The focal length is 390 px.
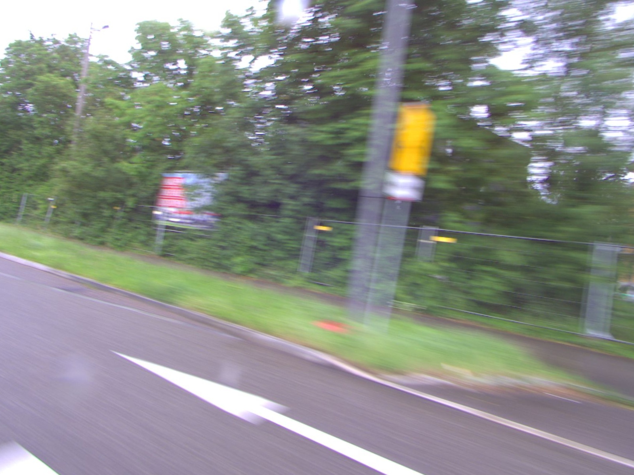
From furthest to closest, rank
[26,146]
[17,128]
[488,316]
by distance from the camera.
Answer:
[17,128] → [26,146] → [488,316]

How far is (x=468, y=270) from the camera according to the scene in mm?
11904

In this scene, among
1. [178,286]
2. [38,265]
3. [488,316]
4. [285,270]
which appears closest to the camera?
[178,286]

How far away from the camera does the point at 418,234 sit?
1249 centimetres

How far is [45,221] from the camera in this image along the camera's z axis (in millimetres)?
21347

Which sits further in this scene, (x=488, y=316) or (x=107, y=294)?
(x=488, y=316)

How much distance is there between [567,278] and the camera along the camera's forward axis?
8.48 meters

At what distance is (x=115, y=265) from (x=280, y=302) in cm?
507

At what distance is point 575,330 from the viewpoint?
7.91 metres

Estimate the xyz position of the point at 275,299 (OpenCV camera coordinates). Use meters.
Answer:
(-0.84, 1.21, 7.82)

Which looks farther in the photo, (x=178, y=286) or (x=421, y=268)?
(x=421, y=268)

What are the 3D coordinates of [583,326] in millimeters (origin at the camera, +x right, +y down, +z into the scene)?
(5350, 1727, 8004)

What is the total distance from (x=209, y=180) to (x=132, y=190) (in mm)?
6351

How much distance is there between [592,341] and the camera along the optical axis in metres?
7.59

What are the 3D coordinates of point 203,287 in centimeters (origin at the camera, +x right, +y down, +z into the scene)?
(-249, 105, 842)

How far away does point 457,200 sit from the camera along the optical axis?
39.1 feet

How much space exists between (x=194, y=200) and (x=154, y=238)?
8.21ft

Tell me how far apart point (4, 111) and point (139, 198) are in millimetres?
21640

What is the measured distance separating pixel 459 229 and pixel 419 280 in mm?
1669

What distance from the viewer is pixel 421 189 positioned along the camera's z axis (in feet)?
43.5

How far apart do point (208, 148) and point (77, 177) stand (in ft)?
21.6

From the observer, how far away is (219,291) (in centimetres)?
739

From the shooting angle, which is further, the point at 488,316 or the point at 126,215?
the point at 126,215
